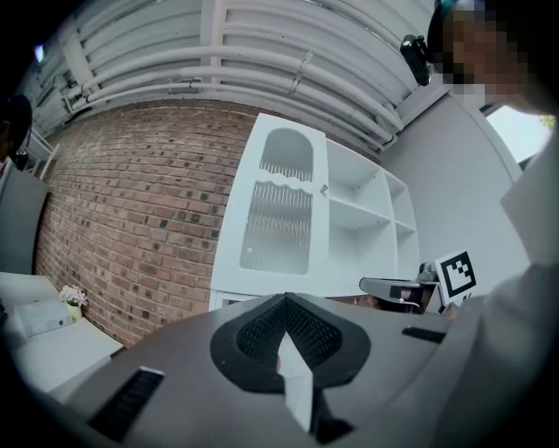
Camera-to-point (222, 137) range? I need it in millimeters. Leave out the unit. Answer: 719
Find a door. Give the pixel, then the depth in millimeters. Answer: (279, 223), 363 millimetres
